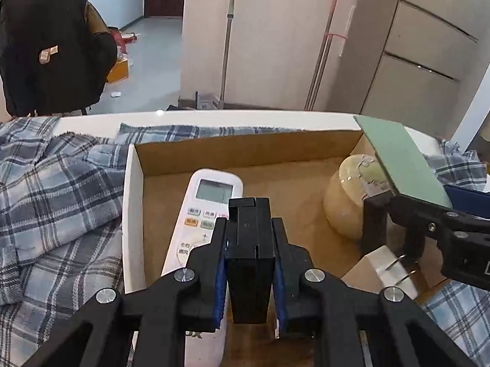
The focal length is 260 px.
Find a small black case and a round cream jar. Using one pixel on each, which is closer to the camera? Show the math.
Small black case: at (251, 253), depth: about 8.6 cm
Round cream jar: at (346, 198), depth: about 19.1 cm
Compare the depths: 8.6 < 19.1
Closer to the camera: small black case
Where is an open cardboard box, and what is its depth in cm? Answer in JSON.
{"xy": [249, 148], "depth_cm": 23.6}
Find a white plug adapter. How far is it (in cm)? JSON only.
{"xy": [393, 270], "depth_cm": 13.7}
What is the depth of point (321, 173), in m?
0.26
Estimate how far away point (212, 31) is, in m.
1.31
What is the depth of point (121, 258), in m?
0.16
